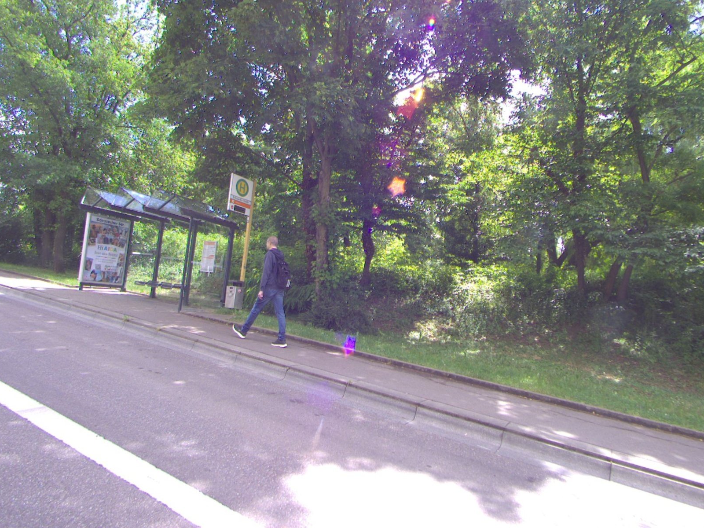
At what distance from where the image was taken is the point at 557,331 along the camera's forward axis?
11.3m

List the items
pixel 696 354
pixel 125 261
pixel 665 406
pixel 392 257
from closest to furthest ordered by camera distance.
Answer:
1. pixel 665 406
2. pixel 696 354
3. pixel 125 261
4. pixel 392 257

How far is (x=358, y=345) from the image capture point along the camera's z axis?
8328mm

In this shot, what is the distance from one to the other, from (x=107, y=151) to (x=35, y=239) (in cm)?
582

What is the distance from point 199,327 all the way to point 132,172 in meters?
15.7

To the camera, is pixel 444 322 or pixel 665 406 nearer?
pixel 665 406

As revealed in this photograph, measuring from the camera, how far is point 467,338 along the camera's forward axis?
37.7ft

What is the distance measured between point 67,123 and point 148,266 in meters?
6.86

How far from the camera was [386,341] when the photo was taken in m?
10.8

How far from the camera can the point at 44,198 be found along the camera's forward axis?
21028 mm

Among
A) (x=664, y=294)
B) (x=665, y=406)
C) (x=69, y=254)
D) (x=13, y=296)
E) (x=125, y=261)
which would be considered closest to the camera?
(x=665, y=406)

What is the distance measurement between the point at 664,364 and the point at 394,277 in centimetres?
869

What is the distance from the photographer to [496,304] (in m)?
13.1

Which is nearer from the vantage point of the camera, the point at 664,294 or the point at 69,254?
the point at 664,294

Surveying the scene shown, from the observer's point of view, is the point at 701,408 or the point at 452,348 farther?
the point at 452,348

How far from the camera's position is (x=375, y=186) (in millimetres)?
16312

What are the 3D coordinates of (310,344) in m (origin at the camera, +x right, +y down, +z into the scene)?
(-0.79, 1.49, 8.31)

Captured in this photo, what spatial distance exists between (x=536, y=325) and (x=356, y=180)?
7.08 metres

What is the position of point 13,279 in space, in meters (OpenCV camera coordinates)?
(-10.10, 0.46, 13.08)

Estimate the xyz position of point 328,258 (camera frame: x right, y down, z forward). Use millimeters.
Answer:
(-620, -124, 11461)

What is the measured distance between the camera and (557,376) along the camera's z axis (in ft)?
26.5

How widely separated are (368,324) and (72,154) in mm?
14975

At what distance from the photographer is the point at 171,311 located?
10795 mm
